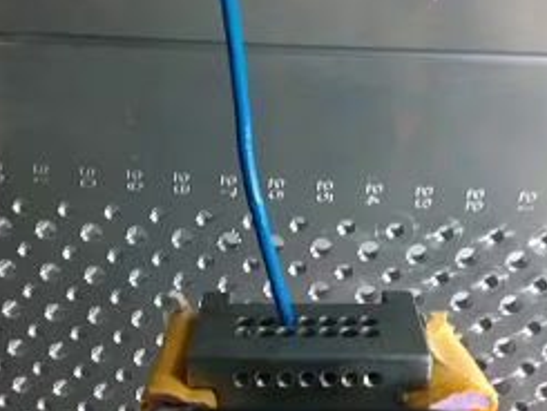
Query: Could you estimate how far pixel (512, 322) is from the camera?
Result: 279 mm
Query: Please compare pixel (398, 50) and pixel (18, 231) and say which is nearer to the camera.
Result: pixel (398, 50)
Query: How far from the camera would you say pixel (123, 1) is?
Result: 262 mm
